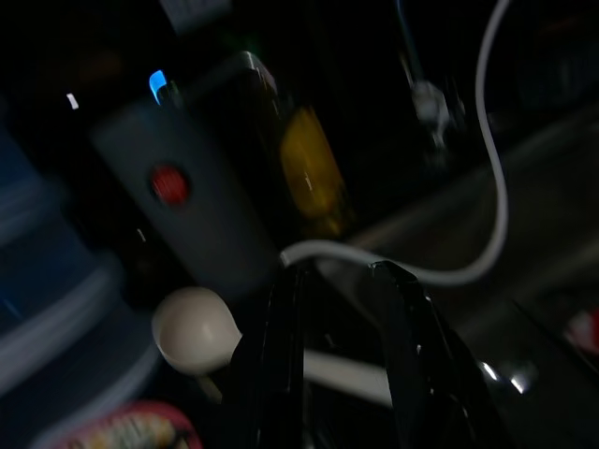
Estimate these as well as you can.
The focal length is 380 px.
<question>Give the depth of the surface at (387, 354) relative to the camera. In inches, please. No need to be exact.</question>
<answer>3 inches</answer>
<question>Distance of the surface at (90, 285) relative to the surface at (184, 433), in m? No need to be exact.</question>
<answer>0.16 metres</answer>
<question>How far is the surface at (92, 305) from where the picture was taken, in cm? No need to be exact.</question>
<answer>34 centimetres</answer>
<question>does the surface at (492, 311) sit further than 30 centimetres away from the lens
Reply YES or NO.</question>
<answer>YES</answer>
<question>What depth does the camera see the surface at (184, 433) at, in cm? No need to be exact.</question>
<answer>27 centimetres</answer>
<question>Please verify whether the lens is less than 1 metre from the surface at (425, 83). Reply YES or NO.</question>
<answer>YES</answer>
